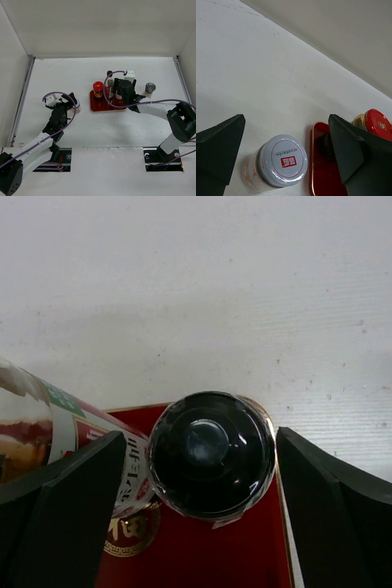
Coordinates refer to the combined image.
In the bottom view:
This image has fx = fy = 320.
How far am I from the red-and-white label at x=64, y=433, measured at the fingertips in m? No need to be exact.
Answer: 0.06 m
